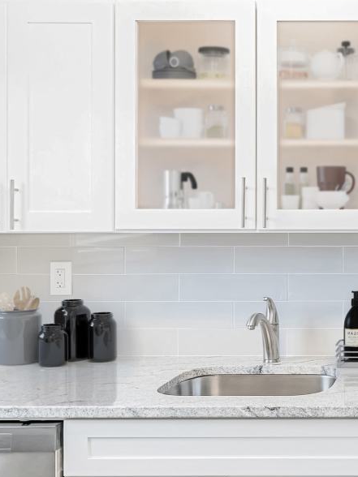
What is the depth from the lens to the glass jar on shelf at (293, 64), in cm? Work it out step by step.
Opposite edges: (293, 46), (293, 79)
Actual span across the line of sight ≈ 10.5 cm
Span in the image = 79 − 46 = 33 px
Focal length ≈ 660 px
Depth = focal length × actual span ÷ span in the image = 660 × 10.5 ÷ 33 = 210.0 cm
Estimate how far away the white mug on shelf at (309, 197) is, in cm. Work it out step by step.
Opposite edges: (309, 186), (309, 209)
Actual span across the line of sight ≈ 7.5 cm
Span in the image = 209 − 186 = 23 px
Depth = focal length × actual span ÷ span in the image = 660 × 7.5 ÷ 23 = 215.2 cm
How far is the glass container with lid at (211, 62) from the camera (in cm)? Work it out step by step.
Opposite edges: (213, 45), (213, 78)
Actual span across the line of sight ≈ 10.7 cm
Span in the image = 78 − 45 = 33 px
Depth = focal length × actual span ÷ span in the image = 660 × 10.7 ÷ 33 = 214.0 cm
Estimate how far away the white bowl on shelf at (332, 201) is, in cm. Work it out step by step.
Opposite edges: (315, 200), (349, 199)
Actual span across the line of sight ≈ 10.7 cm
Span in the image = √((349 − 315)² + (200 − 199)²) = 34 px
Depth = focal length × actual span ÷ span in the image = 660 × 10.7 ÷ 34 = 207.7 cm
